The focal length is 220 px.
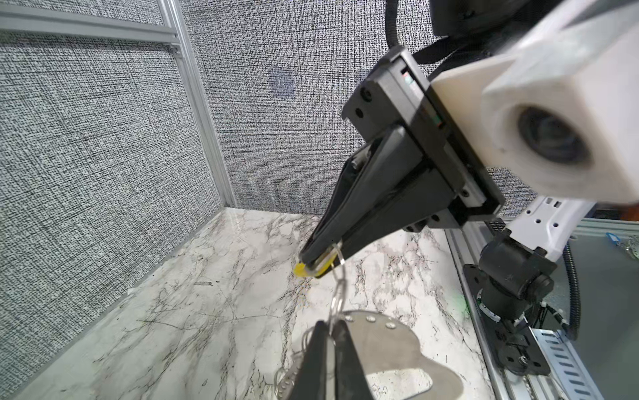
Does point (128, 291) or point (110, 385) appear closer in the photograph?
point (110, 385)

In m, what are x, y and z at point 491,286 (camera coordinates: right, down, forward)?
(0.282, 0.131, 0.388)

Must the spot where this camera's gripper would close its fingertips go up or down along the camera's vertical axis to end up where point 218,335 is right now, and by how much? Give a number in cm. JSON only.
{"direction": "down", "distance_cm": 17.0}

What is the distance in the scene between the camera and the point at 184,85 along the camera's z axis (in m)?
0.635

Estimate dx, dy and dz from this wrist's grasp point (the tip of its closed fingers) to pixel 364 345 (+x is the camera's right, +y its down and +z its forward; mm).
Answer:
(51, 135, 223)

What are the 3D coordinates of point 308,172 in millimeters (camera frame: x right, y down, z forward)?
(-64, -99, 715)

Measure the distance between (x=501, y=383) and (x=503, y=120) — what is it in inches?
16.70

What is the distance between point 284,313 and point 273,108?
509mm

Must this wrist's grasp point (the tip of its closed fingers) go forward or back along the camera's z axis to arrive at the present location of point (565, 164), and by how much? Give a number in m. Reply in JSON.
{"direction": "back", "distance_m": 0.039}

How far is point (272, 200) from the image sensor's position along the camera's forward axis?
2.630 ft

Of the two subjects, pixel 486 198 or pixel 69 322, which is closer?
pixel 486 198

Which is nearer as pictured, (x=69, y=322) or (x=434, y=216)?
(x=434, y=216)

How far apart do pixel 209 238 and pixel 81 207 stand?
10.25 inches

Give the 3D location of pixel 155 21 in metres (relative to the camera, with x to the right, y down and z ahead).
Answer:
(-0.424, -0.420, 0.545)

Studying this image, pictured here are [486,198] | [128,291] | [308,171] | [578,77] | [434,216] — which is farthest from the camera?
[308,171]

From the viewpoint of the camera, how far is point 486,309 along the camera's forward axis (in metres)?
0.399

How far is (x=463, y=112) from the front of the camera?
0.106 metres

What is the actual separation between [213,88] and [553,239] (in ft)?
2.694

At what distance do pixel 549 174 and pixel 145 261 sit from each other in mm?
738

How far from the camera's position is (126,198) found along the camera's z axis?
0.520m

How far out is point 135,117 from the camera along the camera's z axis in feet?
1.717

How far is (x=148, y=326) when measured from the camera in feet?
1.397

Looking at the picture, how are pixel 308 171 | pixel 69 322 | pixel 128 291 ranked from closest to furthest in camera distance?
1. pixel 69 322
2. pixel 128 291
3. pixel 308 171

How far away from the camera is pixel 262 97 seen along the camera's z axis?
63.5cm

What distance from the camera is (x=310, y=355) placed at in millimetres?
74

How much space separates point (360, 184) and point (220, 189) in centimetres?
80.4

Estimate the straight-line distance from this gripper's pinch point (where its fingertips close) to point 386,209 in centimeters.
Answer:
6.0
